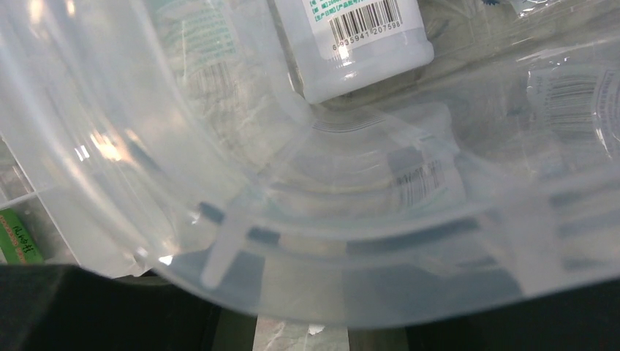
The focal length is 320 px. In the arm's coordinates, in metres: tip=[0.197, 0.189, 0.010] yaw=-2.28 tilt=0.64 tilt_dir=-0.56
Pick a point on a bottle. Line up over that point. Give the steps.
Bottle: at (358, 42)
Going straight down, the gripper lands at: (303, 213)
Error right in the picture ≈ 0.024 m
Error up in the picture ≈ 0.069 m
Picture right, in the arm's axes = (cos(yaw), sin(yaw)) = (cos(-2.28), sin(-2.28)) = (-0.651, -0.759)
Picture up, in the arm's axes = (-sin(yaw), cos(yaw)) = (0.759, -0.651)
Move = error right × picture right + error up × picture up = 0.024 × (-0.651, -0.759) + 0.069 × (0.759, -0.651) = (0.037, -0.063) m
Target = tip + move = (0.197, 0.189) + (0.037, -0.063) = (0.234, 0.126) m
Distance to move = √(0.037² + (-0.063)²) = 0.073 m
Lined up already (within 0.02 m)? 0.073 ≥ 0.02, so no
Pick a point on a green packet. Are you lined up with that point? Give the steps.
Green packet: at (18, 246)
Going straight down, the gripper lands at: (303, 213)
Error right in the picture ≈ -0.144 m
Error up in the picture ≈ -0.018 m
Picture right, in the arm's axes = (cos(yaw), sin(yaw)) = (cos(-2.28), sin(-2.28)) = (-0.651, -0.759)
Picture up, in the arm's axes = (-sin(yaw), cos(yaw)) = (0.759, -0.651)
Move = error right × picture right + error up × picture up = -0.144 × (-0.651, -0.759) + (-0.018) × (0.759, -0.651) = (0.080, 0.121) m
Target = tip + move = (0.197, 0.189) + (0.080, 0.121) = (0.277, 0.310) m
Distance to move = √(0.080² + 0.121²) = 0.145 m
Lined up (within 0.02 m)? 0.145 ≥ 0.02, so no
